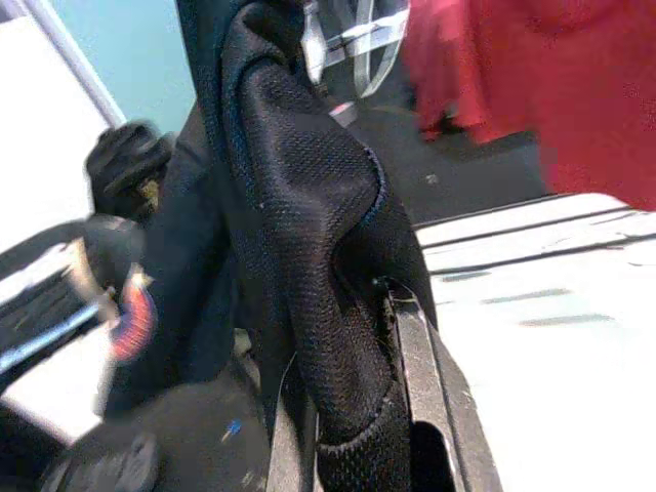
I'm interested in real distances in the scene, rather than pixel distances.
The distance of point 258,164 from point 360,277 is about 3.1 cm.
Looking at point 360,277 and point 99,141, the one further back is point 99,141.
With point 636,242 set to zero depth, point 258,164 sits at -99.4 cm.
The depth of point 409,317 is 7.8 cm.
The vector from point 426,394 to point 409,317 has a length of 1.7 cm.
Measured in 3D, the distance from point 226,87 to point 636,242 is 128.2 cm.
